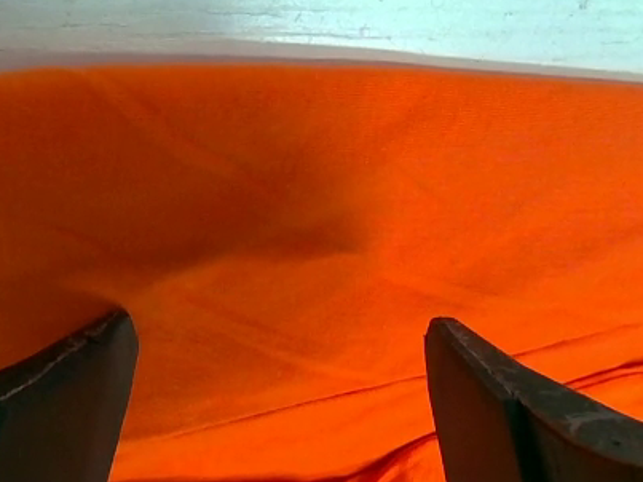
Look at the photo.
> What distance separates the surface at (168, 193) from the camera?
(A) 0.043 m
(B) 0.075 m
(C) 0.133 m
C
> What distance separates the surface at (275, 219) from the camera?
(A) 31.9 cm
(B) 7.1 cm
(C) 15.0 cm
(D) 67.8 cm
C
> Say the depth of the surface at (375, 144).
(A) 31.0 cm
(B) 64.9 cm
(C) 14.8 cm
C
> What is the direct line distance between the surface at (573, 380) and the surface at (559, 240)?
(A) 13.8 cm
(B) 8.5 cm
B
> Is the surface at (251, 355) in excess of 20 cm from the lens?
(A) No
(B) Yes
A
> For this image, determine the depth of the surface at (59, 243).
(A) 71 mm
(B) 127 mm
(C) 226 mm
B
